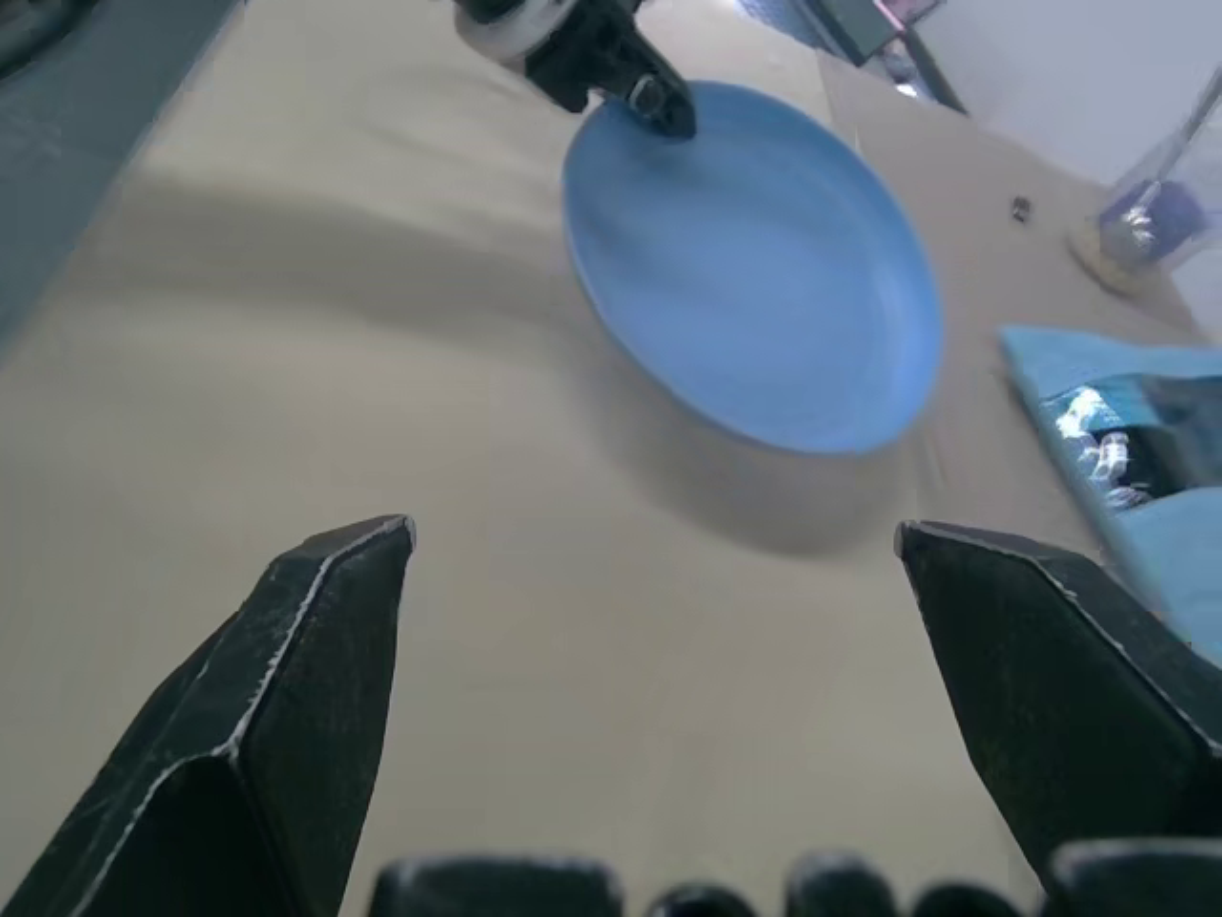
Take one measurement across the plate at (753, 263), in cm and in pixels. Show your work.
Real span ≈ 20.3 cm
Endpoints: (593, 113), (916, 416)
Span in pixels = √((916 − 593)² + (416 − 113)²) = 443 px
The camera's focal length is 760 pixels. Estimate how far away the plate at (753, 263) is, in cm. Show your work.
Distance = focal length × real span / span in pixels = 760 × 20.3 / 443 = 34.8 cm
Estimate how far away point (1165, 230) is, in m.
0.595
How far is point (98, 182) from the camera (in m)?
0.284
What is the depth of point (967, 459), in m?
0.419
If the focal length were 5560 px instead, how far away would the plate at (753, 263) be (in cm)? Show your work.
Distance = focal length × real span / span in pixels = 5560 × 20.3 / 443 = 254.8 cm
